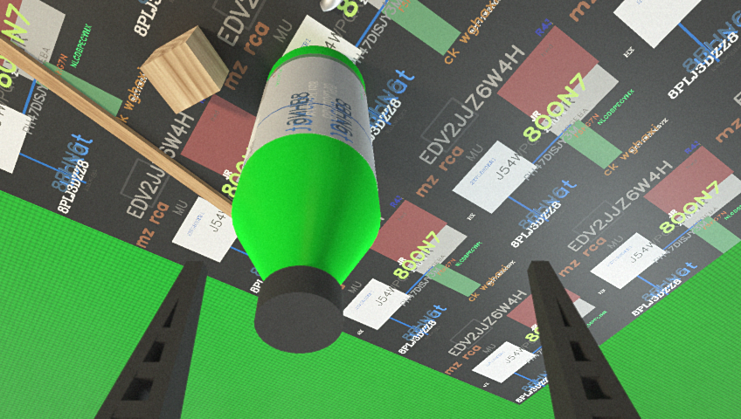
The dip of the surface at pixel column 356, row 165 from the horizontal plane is 90°.
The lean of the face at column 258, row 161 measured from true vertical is 0°.
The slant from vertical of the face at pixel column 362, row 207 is 26°.
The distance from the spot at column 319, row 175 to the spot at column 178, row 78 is 138 mm.
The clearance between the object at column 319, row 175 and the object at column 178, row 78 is 23 mm.
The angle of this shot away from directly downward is 36°.
